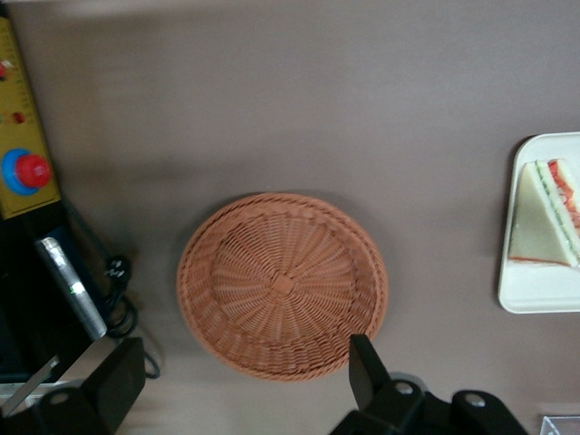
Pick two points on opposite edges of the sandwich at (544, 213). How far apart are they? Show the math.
Real size ≈ 13.8 cm
Edge pixels: (544, 160), (544, 262)
Size in the image = 262 − 160 = 102 px
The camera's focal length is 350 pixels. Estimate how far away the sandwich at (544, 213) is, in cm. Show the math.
Distance from the camera = focal length × real size / size in the image = 350 × 13.8 / 102 = 47.4 cm
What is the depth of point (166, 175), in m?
0.503
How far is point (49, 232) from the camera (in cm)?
47.9
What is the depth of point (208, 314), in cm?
53.7
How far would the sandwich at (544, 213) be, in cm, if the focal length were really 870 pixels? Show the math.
Distance from the camera = focal length × real size / size in the image = 870 × 13.8 / 102 = 117.7 cm
